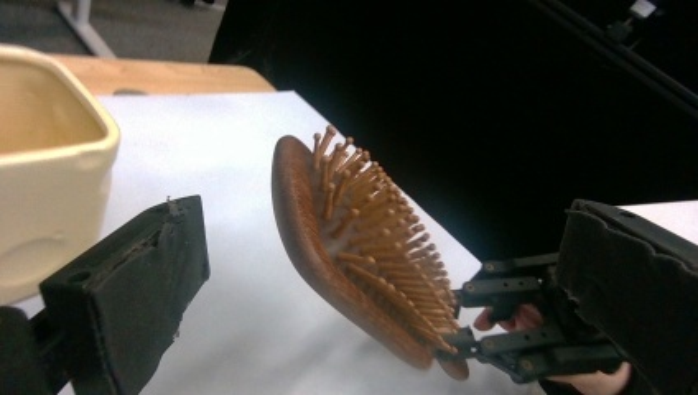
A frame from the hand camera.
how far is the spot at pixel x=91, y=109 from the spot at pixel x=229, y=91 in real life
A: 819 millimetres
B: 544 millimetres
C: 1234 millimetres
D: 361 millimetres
D
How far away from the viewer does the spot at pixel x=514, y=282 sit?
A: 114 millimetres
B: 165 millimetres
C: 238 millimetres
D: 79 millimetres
C
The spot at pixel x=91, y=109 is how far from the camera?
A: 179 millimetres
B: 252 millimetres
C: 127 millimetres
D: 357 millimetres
A
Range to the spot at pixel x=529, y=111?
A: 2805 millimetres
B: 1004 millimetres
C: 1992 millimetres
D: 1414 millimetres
B
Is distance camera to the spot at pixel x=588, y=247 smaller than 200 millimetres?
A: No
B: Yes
B
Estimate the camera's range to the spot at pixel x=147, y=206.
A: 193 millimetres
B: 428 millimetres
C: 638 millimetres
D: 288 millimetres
D
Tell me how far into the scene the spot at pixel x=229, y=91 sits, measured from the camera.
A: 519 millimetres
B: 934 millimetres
A
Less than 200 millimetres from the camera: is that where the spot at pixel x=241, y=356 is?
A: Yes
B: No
B
